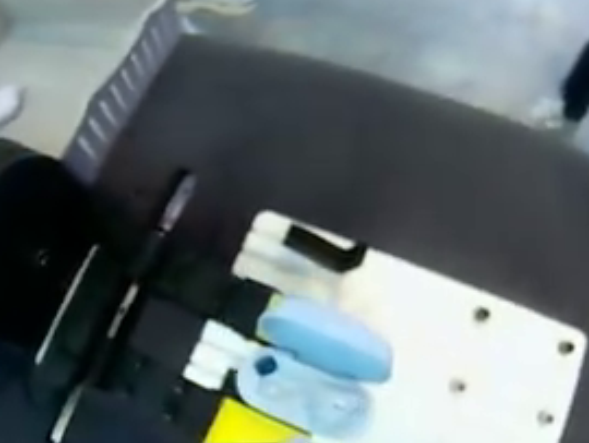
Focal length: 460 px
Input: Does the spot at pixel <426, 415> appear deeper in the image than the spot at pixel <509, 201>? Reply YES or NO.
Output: NO
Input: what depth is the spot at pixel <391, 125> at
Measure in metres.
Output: about 0.416 meters
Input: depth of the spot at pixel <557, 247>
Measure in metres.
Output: about 0.355 meters
